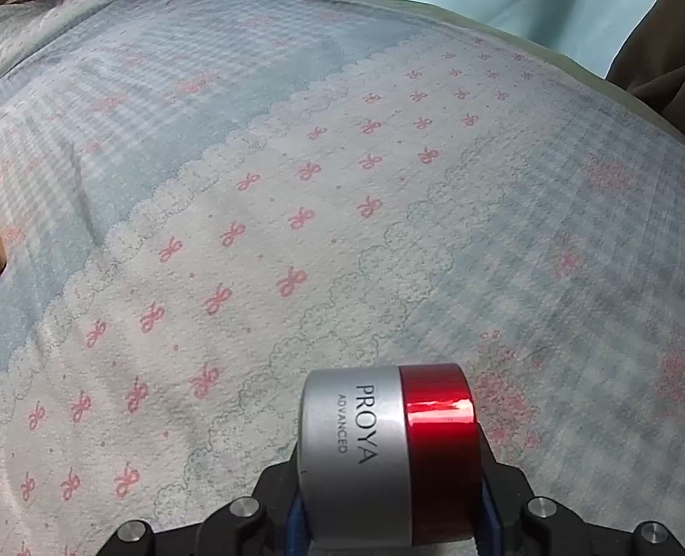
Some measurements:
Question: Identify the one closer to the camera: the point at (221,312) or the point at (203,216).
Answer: That's the point at (221,312).

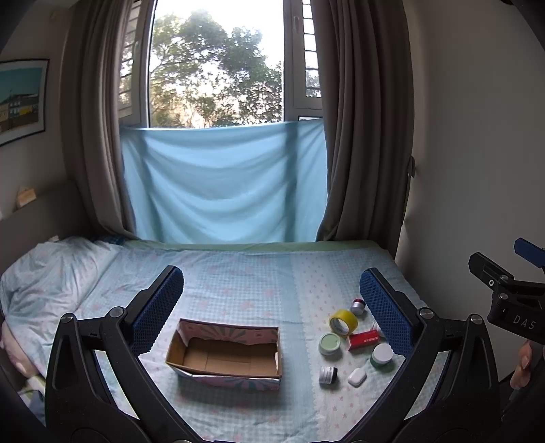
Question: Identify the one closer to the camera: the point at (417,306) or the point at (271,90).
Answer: That's the point at (417,306).

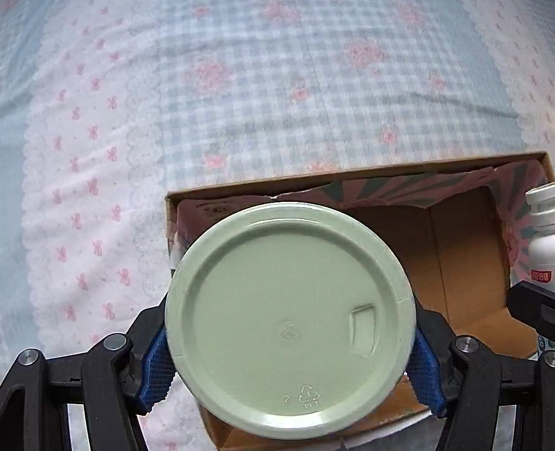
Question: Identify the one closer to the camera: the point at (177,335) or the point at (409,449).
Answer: That's the point at (177,335).

